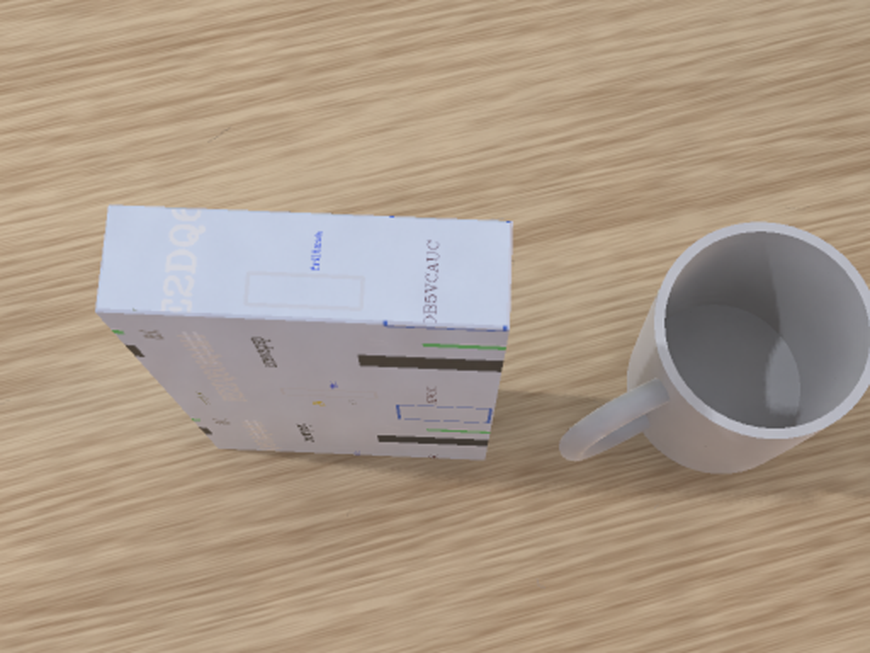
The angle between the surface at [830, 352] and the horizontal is 88°.
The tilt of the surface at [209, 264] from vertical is 90°.
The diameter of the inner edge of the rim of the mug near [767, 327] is 2.9 in.
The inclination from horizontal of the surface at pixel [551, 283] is 0°.
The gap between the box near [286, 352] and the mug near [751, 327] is 1.1 in.
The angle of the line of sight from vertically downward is 16°.
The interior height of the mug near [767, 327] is 3.3 in.
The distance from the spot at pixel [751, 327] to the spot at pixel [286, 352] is 9.6 in.
